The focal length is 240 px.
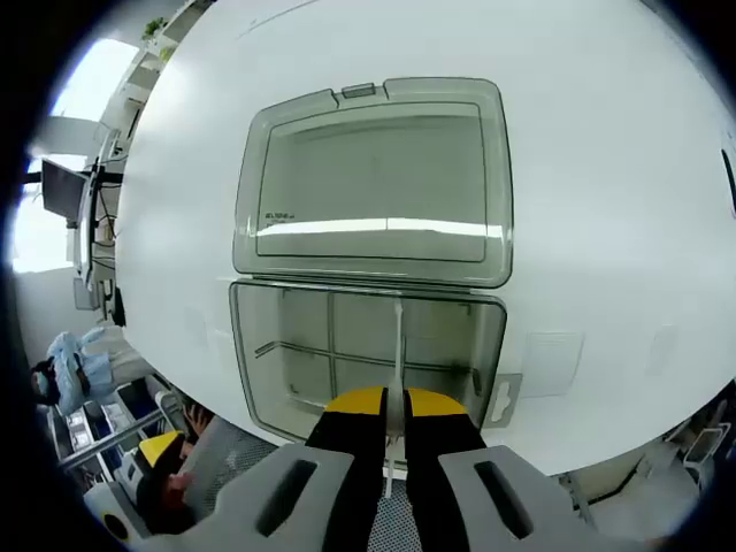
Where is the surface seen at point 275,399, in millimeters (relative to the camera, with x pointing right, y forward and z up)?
(-95, 170, -101)

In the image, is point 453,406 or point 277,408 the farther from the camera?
point 277,408

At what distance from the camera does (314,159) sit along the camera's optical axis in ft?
0.45

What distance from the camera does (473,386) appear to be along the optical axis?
145 mm

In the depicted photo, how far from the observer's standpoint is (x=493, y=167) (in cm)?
10.8

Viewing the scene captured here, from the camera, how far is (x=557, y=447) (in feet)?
0.47

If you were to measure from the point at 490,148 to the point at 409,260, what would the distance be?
0.248 ft

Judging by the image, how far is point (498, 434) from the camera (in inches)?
6.06

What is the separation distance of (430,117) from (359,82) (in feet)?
0.28

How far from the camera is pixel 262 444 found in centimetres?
22.4

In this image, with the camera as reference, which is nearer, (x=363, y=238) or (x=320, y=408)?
(x=363, y=238)

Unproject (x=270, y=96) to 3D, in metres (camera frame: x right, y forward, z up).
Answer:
(-0.115, 0.166, 0.180)

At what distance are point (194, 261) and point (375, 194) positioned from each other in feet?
0.72

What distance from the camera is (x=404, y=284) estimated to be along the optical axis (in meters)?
0.12

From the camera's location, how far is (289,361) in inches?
7.25

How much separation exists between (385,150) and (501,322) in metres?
0.12

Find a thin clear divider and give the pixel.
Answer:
(398, 345)

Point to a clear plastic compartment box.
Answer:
[368,357]

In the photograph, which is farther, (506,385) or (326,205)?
(326,205)
